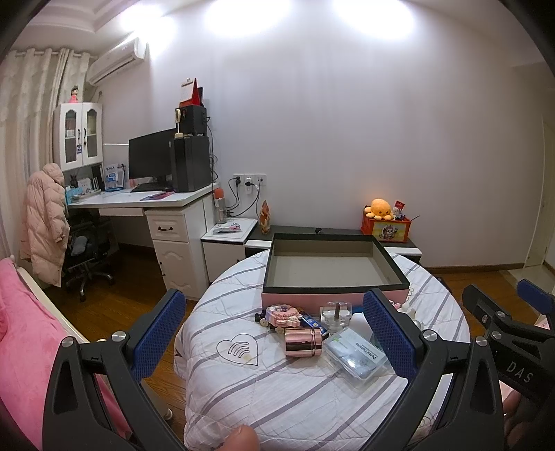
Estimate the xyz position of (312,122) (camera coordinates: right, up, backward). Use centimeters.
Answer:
(27.6, 74.0, -134.5)

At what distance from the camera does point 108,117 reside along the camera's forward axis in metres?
1.53

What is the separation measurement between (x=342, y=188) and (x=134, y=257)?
6.949ft

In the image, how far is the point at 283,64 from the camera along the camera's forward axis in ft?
3.98

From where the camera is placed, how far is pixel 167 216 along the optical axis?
1.17m

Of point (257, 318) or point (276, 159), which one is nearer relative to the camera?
point (257, 318)

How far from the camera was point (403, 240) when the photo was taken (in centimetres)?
130.9

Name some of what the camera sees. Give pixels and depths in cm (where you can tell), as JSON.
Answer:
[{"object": "white desk", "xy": [138, 204], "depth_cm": 117.1}, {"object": "pink bed", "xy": [24, 347]}, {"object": "small glass", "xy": [335, 312]}, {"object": "pink block toy", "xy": [281, 314], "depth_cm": 31.8}, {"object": "clear plastic case", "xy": [353, 352]}, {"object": "pink metal cylinder", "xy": [303, 342], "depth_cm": 26.5}]

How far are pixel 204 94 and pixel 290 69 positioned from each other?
68.1 centimetres

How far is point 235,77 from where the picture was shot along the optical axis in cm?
129.2

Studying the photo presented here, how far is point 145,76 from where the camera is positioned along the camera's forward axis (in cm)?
134.9

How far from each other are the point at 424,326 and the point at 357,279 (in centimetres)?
19.5

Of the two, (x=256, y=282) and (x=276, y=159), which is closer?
(x=256, y=282)

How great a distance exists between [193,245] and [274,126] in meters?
0.98

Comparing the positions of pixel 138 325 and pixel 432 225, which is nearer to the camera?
pixel 138 325

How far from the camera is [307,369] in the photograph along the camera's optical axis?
253 millimetres

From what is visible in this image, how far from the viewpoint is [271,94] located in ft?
4.30

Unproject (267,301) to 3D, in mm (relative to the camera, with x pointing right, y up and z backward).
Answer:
(-8, -130, -366)
